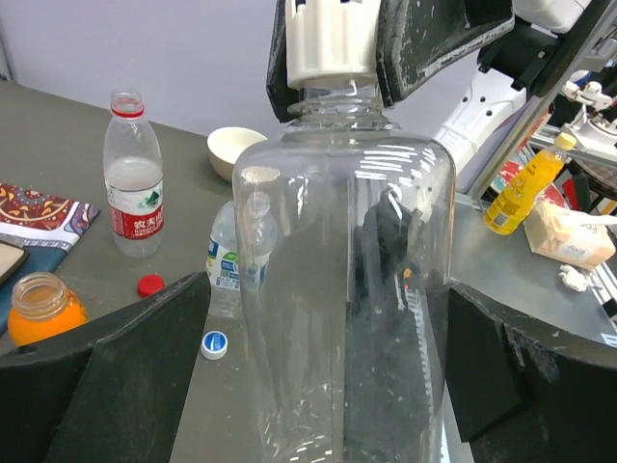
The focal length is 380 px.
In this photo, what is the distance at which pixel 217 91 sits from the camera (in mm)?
743

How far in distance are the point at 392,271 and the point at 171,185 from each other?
604 millimetres

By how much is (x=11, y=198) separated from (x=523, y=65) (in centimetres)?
68.7

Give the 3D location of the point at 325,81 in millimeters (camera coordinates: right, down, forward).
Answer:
(3, -40, 99)

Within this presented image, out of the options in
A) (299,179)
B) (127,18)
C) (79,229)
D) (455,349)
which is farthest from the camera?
(127,18)

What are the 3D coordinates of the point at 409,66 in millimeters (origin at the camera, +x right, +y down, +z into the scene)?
(25, -44, 99)

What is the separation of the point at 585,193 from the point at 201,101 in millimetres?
917

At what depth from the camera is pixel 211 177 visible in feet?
2.208

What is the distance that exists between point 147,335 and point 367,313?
0.190ft

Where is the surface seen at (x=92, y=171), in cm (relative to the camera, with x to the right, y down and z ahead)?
(-35.8, -9.9, 60.4)

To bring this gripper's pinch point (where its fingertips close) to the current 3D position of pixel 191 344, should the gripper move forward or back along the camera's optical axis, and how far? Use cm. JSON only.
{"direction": "back", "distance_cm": 1.8}

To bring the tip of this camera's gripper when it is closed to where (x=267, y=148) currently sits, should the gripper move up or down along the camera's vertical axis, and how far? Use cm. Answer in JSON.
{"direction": "up", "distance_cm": 4.0}

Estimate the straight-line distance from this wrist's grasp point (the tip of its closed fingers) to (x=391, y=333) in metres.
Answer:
0.058

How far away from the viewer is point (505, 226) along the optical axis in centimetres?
76.4

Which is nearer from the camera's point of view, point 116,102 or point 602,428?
point 602,428

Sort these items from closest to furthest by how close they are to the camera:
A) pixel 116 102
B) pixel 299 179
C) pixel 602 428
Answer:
pixel 602 428, pixel 299 179, pixel 116 102

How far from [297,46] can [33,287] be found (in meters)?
0.349

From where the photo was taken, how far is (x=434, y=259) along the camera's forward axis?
3.77 inches

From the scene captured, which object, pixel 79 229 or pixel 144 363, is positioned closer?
pixel 144 363

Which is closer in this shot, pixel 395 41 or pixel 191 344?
pixel 395 41

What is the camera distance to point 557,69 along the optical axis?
1.388ft

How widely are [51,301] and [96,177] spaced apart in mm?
325

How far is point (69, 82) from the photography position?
0.758m

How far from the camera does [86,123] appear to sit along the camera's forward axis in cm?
68.5

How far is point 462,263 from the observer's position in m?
0.684

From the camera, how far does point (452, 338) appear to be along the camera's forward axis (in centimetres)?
11.9

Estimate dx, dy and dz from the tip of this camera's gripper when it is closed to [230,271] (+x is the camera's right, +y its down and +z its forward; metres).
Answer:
(-0.092, 0.024, 0.267)
